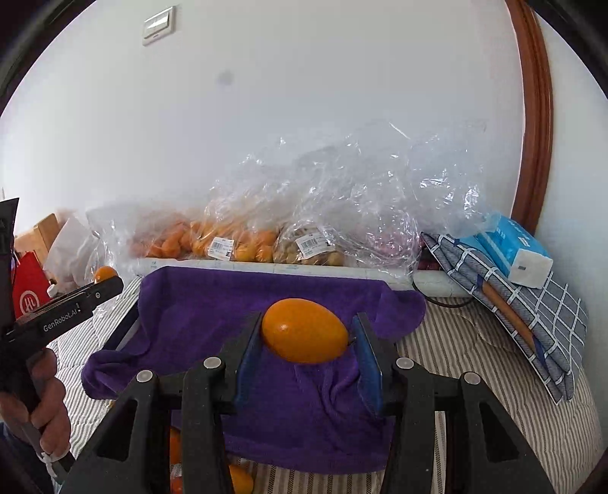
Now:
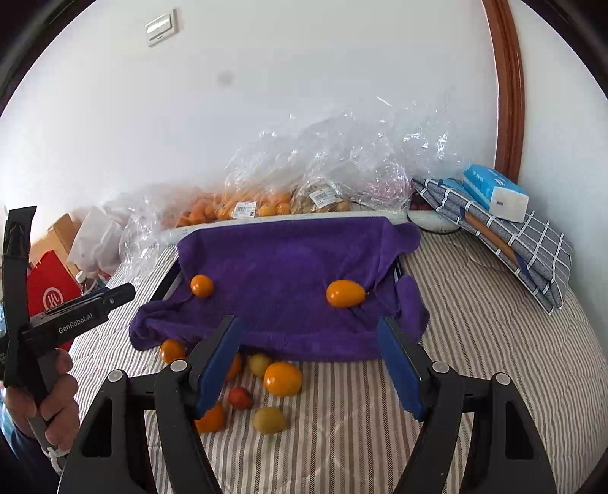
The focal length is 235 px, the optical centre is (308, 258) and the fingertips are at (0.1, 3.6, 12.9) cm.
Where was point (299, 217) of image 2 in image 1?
[279, 270]
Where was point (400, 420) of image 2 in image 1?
out of view
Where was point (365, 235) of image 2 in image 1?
[358, 299]
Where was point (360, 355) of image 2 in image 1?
[326, 471]
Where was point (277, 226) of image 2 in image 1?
[252, 277]
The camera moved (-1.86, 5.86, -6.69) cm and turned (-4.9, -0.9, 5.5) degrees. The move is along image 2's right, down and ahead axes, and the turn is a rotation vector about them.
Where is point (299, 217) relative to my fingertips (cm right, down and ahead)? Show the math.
Same point in image 1: (279, 270)
Lens distortion: small
Corrected for the turn = (279, 270) rotated by (4.9, 0.9, -5.5) degrees = (283, 252)
Shift in y = 252 − 217 = 35 px
Pixels from centre = 252 − 258 = -6 px
Depth = (focal length × move down − pixels from centre × move ahead) / shift = (235 × 5.86 − (-6) × (-6.69)) / 35 = (1377.1 − 40.14) / 35 = 1336.96 / 35 = 38.2 cm
Right of the camera = (x − centre x) × depth / focal length = (299 − 308) × 38.2 / 235 = -1.5 cm
Down from the camera = (y − centre y) × depth / focal length = (217 − 258) × 38.2 / 235 = -6.7 cm
From the fingertips = (right, down, depth) − fingertips = (-1.5, -6.7, 38.2) − (0.1, 3.6, 12.9) = (-1.6, -10.3, 25.3) cm
Between the fingers? no
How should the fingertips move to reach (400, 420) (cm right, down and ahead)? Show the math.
Same point in image 1: out of view, so can't triangulate
Estimated depth ≈ 16.0 cm
Right of the camera ≈ 8.2 cm
Down from the camera ≈ 14.4 cm
From the fingertips = (right, down, depth) − fingertips = (8.2, 14.4, 16.0) − (0.1, 3.6, 12.9) = (8.1, 10.8, 3.1) cm
Between the fingers? no
